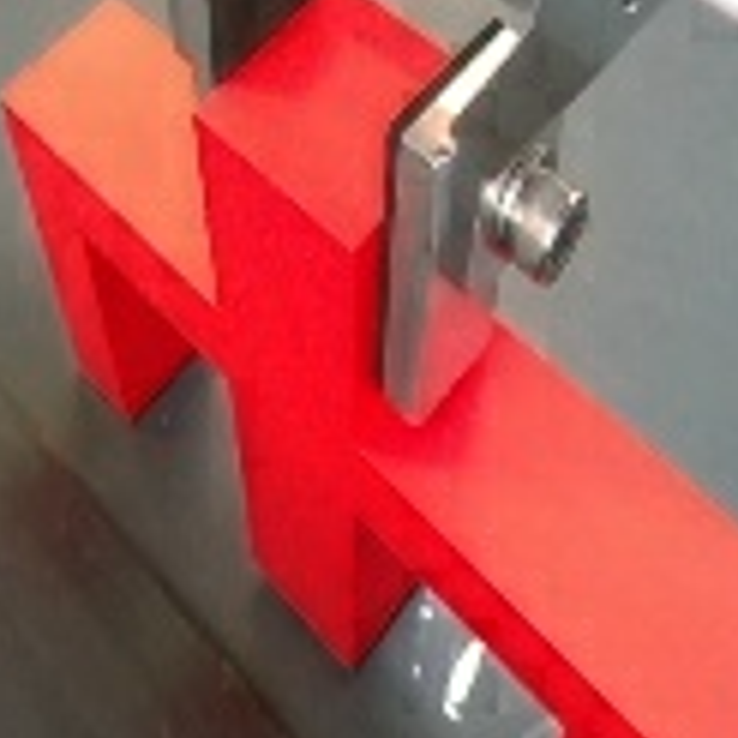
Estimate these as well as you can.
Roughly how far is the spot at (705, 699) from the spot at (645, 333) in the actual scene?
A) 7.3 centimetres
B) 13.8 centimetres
B
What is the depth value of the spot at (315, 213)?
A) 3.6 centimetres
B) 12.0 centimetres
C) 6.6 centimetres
B
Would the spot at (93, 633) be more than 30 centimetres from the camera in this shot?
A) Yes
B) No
B
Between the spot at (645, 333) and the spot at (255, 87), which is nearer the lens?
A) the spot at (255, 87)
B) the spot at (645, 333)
A
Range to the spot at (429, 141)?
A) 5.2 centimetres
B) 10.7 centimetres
B
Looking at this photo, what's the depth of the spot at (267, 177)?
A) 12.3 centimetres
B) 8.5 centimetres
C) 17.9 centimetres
A
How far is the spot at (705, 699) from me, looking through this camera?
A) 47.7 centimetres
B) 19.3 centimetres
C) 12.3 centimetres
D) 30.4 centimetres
C
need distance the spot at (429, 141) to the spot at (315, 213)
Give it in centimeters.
1.9 centimetres.
